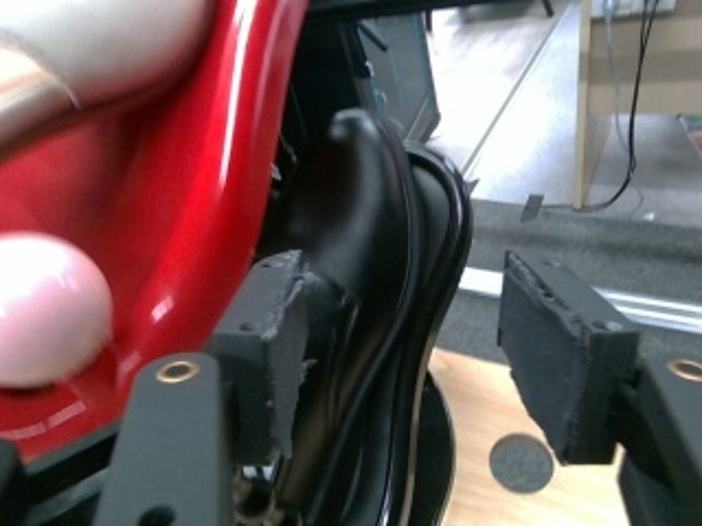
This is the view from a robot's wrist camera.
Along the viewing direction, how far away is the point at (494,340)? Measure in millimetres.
1236

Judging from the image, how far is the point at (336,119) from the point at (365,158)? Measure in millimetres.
45

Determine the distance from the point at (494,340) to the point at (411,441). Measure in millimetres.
1027

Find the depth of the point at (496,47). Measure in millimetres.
2571

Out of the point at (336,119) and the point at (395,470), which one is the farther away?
point at (336,119)

